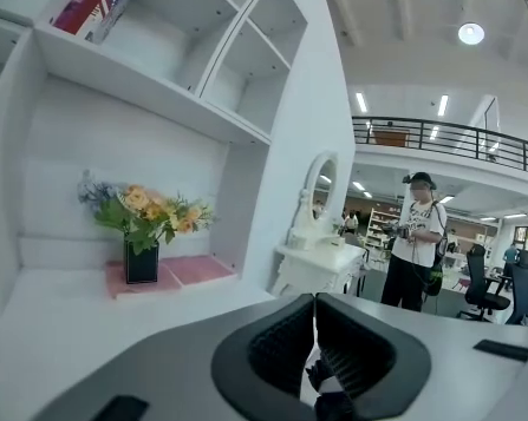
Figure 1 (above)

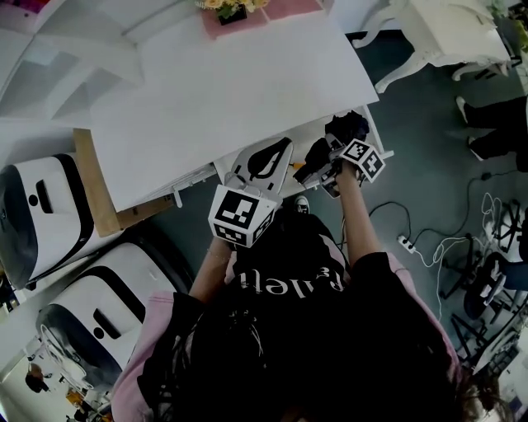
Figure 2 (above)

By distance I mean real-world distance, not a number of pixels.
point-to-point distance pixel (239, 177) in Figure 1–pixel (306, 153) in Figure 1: 2.3 feet
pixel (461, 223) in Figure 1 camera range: 11.3 feet
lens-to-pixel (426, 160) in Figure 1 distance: 8.5 feet
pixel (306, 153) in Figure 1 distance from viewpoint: 4.0 feet
